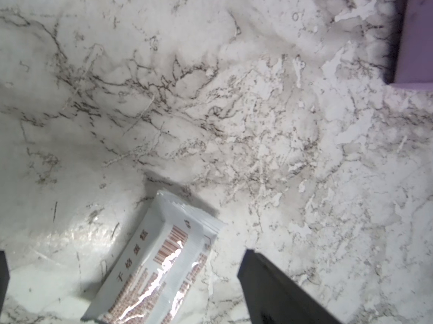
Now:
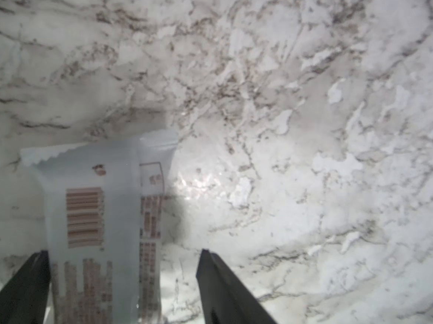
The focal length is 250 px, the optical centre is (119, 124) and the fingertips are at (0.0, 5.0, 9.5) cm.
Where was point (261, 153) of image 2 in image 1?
[265, 216]
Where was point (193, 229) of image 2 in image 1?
[224, 262]
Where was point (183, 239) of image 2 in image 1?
[217, 269]
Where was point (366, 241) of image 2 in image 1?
[310, 282]
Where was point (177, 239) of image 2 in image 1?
[214, 268]
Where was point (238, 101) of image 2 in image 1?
[258, 183]
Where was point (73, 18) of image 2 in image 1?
[189, 123]
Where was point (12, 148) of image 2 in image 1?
[138, 193]
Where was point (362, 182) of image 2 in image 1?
[310, 241]
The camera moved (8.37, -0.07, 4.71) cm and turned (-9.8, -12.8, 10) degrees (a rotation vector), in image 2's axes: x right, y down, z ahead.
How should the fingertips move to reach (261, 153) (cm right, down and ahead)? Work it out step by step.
Same point in image 1: (265, 216)
Lens distortion: small
Without the rotation = (265, 216) rotated by (9.8, 12.8, -10) degrees = (357, 147)
Disparity in x = 357 - 261 = 96 px
Pixels from centre = 357 - 119 = 238 px
Depth = (focal length × move right - pixels from centre × move ahead) / disparity = (250 × 8.37 - 238 × 4.71) / 96 = (2092.5 - 1120.98) / 96 = 971.52 / 96 = 10.1 cm
Right of the camera = (x - centre x) × depth / focal length = (261 - 119) × 10.1 / 250 = 5.7 cm
Down from the camera = (y - centre y) × depth / focal length = (153 - 124) × 10.1 / 250 = 1.2 cm
From the fingertips = (right, down, depth) - fingertips = (5.7, 1.2, 10.1) - (0.0, 5.0, 9.5) = (5.7, -3.8, 0.6) cm
Is that point where the fingertips would close? no
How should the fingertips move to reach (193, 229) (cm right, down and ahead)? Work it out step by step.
Same point in image 1: (224, 262)
Lens distortion: small
Without the rotation = (224, 262) rotated by (9.8, 12.8, -10) degrees = (308, 199)
Disparity in x = 308 - 193 = 115 px
Pixels from centre = 308 - 119 = 189 px
Depth = (focal length × move right - pixels from centre × move ahead) / disparity = (250 × 8.37 - 189 × 4.71) / 115 = (2092.5 - 890.19) / 115 = 1202.31 / 115 = 10.5 cm
Right of the camera ≈ 3.1 cm
Down from the camera ≈ 4.1 cm
From the fingertips = (right, down, depth) - fingertips = (3.1, 4.1, 10.5) - (0.0, 5.0, 9.5) = (3.1, -0.9, 1.0) cm
Is that point where the fingertips would close? maybe
